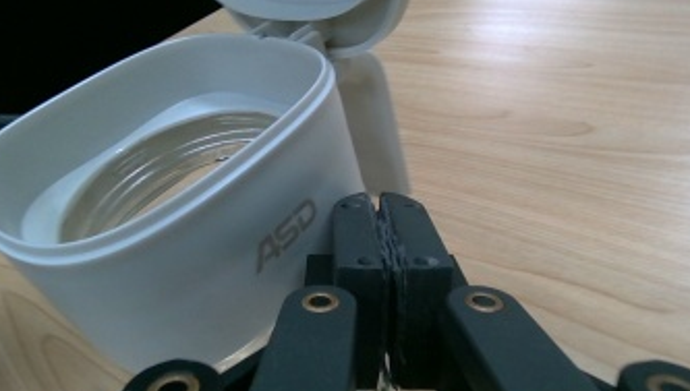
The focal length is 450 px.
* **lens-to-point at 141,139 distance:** 5.0 inches
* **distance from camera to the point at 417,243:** 3.3 inches
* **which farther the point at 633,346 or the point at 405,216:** the point at 633,346
